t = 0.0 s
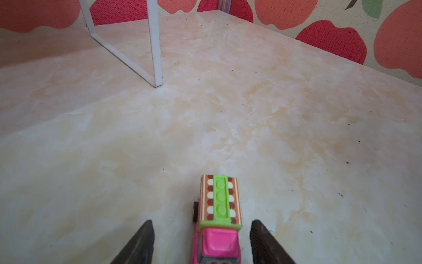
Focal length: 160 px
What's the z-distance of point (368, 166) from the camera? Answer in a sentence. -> The z-distance from the camera to point (368, 166) is 7.2 in.
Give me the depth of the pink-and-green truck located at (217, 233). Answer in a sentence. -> The estimated depth of the pink-and-green truck located at (217, 233) from the camera is 3.5 in.
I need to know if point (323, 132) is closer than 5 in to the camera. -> No.
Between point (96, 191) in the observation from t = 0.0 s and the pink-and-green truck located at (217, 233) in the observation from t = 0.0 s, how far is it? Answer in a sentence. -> The estimated distance from point (96, 191) in the observation from t = 0.0 s to the pink-and-green truck located at (217, 233) in the observation from t = 0.0 s is 3.8 in.
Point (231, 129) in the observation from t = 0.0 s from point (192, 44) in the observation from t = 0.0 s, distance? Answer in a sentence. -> In the real scene, point (231, 129) in the observation from t = 0.0 s and point (192, 44) in the observation from t = 0.0 s are separated by 9.2 in, point to point.
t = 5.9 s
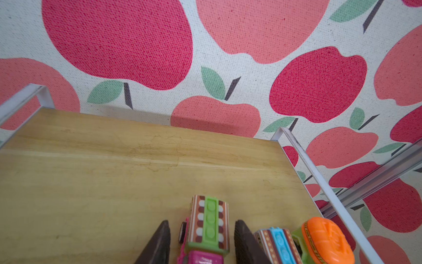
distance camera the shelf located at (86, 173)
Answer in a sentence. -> Along the camera's viewing axis, the shelf located at (86, 173) is 5.0 in out.
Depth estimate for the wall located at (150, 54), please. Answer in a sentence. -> The depth at the wall located at (150, 54) is 9.3 in.
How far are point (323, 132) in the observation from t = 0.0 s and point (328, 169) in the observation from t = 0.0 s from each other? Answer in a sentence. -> The vector from point (323, 132) in the observation from t = 0.0 s to point (328, 169) in the observation from t = 0.0 s has a length of 2.2 in.
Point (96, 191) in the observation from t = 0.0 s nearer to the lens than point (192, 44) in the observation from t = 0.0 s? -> Yes.
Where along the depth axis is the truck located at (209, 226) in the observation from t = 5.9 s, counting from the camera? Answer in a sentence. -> Looking through the camera, the truck located at (209, 226) in the observation from t = 5.9 s is about 3.8 in away.
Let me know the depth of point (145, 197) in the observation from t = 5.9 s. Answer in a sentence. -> The estimated depth of point (145, 197) in the observation from t = 5.9 s from the camera is 5.1 in.
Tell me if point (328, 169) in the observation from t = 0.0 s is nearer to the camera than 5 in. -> No.
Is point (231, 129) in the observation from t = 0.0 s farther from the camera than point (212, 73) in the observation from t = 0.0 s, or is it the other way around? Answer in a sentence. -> Ranking point (231, 129) in the observation from t = 0.0 s and point (212, 73) in the observation from t = 0.0 s by depth, the farther comes out as point (212, 73) in the observation from t = 0.0 s.
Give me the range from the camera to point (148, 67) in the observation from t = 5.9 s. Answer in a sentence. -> Looking through the camera, point (148, 67) in the observation from t = 5.9 s is about 9.8 in away.
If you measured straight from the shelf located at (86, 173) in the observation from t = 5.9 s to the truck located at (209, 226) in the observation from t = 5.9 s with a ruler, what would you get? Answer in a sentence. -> Measured in 3D, the distance from the shelf located at (86, 173) in the observation from t = 5.9 s to the truck located at (209, 226) in the observation from t = 5.9 s is 4.2 in.
